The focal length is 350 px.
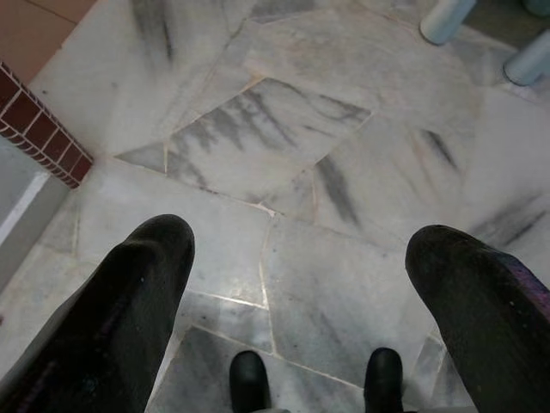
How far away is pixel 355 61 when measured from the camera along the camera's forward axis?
34.69 inches

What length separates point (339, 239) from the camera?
2.443ft

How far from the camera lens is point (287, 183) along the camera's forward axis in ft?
2.507

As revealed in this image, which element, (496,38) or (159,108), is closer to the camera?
(159,108)

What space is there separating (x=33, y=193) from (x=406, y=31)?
94.2 centimetres

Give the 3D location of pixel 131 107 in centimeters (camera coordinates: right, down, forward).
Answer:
(-32.0, -22.0, 76.8)

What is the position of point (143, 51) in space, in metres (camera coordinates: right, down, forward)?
(-0.314, -0.366, 0.815)

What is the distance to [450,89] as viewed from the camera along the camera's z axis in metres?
0.901

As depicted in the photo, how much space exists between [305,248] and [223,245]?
16.8 centimetres

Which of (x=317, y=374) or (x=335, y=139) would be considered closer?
(x=317, y=374)

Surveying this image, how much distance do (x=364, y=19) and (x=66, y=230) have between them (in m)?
0.867

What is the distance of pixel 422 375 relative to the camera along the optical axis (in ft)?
2.261

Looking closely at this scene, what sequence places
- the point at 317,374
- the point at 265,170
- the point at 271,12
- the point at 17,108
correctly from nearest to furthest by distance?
1. the point at 17,108
2. the point at 317,374
3. the point at 265,170
4. the point at 271,12

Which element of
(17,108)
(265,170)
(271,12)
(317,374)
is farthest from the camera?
(271,12)

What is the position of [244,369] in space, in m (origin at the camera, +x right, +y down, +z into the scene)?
(-0.059, 0.284, 0.620)

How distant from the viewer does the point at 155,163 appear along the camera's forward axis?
736 millimetres

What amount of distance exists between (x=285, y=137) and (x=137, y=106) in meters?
0.335

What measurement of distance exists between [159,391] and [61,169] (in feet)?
1.420

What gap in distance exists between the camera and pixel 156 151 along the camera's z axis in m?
0.744

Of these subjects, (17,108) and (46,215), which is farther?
(46,215)

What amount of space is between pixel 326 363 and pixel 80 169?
605 millimetres

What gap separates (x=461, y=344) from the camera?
0.081m

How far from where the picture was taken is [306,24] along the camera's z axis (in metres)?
0.890
